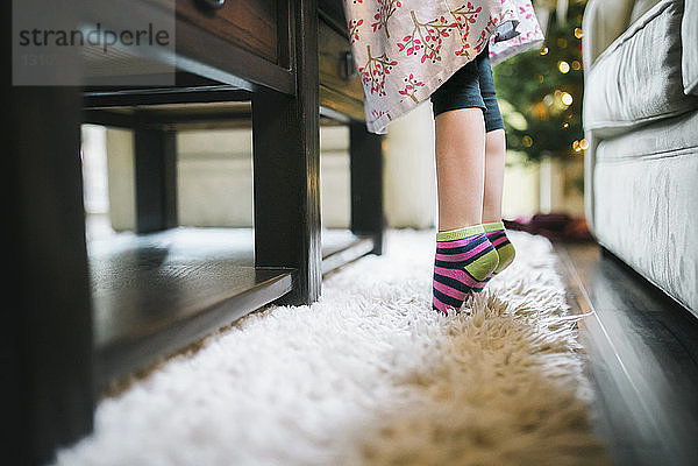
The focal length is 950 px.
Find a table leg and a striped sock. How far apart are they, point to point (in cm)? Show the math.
Table leg: at (367, 184), depth ≈ 191.2 cm
Striped sock: at (461, 266), depth ≈ 128.1 cm
Difference across the image ≈ 18.3 cm
Depth difference = 191.2 - 128.1 = 63.1 cm
Straight-line distance = √(difference across the image² + depth difference²) = √(18.3² + 63.1²) = 65.7 cm
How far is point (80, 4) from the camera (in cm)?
90.8
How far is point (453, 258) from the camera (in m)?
1.286
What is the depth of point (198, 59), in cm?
105.6
